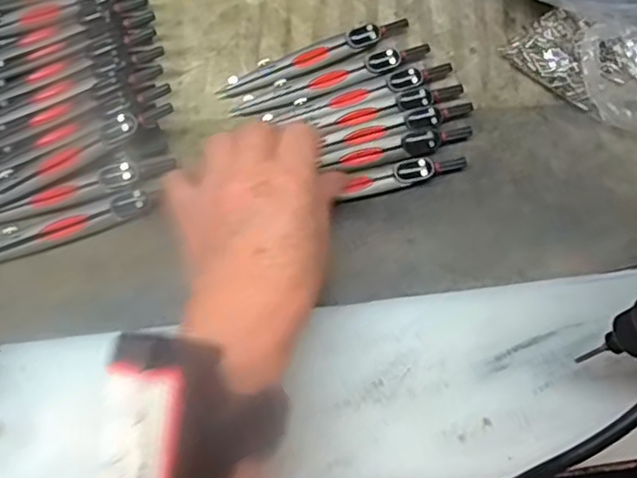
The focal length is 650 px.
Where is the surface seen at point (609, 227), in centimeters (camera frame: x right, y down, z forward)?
(17.1, -0.8, 37.0)

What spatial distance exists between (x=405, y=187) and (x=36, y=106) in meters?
0.225

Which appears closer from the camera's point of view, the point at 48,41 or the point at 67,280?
the point at 67,280

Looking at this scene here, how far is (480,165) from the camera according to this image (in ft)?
1.282

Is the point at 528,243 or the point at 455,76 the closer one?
the point at 528,243

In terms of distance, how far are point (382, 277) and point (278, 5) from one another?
20.9 cm

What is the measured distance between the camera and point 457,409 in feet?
1.080

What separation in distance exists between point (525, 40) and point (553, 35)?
18mm

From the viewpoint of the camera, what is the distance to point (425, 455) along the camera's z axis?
0.322 metres

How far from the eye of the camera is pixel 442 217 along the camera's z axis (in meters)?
0.377

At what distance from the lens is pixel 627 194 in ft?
1.241

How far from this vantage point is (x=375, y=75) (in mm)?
403

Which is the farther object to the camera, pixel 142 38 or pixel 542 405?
pixel 142 38

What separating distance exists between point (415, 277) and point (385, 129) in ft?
0.309

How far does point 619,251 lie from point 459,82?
0.471ft

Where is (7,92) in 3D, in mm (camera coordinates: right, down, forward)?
(-187, -91, 398)

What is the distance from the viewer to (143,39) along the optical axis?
0.402m

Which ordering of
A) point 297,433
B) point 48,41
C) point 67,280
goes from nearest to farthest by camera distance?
point 297,433, point 67,280, point 48,41

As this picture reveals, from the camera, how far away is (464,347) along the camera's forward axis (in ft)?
1.115

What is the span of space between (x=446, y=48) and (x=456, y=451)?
0.252 m

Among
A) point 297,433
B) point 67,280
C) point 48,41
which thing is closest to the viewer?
point 297,433

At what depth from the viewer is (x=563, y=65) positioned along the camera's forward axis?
0.399 meters

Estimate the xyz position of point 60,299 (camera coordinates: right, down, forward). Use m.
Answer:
(-0.138, 0.031, 0.364)
